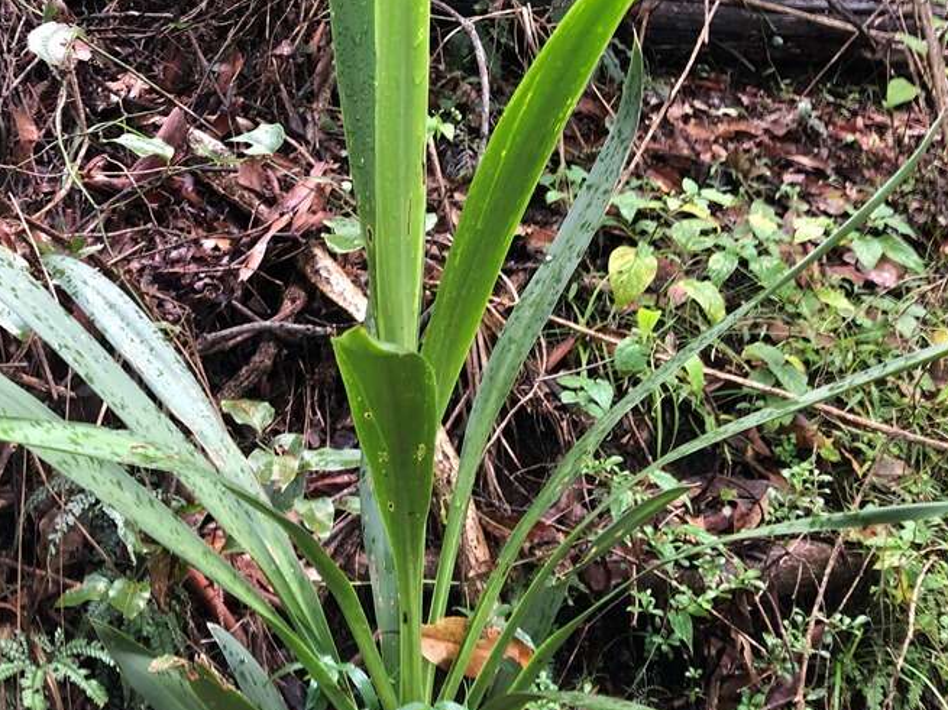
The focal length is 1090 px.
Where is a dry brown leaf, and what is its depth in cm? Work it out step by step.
Location: (453, 638)
Opposite edges: (420, 638), (531, 655)
Size in pixels = √((531 − 420)² + (655 − 638)²) = 112 px
Actual size ≈ 9.3 cm
Depth = focal length × actual size / size in pixels = 1090 × 9.3 / 112 = 90.5 cm
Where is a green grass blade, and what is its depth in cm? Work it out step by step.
Location: (534, 320)
Opposite edges: (432, 622), (641, 62)
Size in pixels = √((641 − 432)² + (622 − 62)²) = 598 px
Actual size ≈ 46.1 cm
Depth = focal length × actual size / size in pixels = 1090 × 46.1 / 598 = 84.0 cm
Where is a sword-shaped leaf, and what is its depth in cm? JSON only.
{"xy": [527, 154], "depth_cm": 67.9}
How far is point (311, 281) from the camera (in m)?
1.261
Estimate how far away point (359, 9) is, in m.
0.758
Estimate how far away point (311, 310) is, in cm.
126.1
